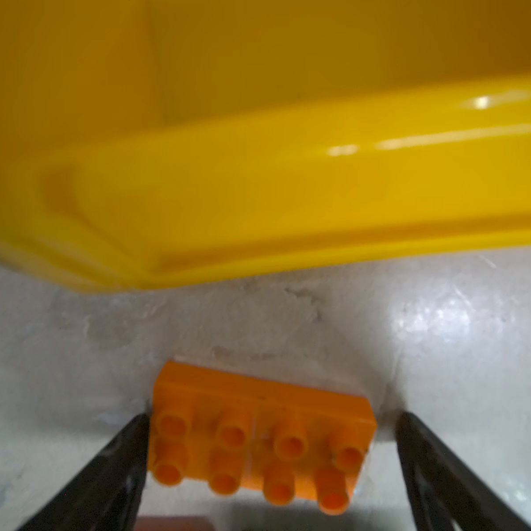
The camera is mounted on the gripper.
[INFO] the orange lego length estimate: 5.9 cm
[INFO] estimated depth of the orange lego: 8.0 cm
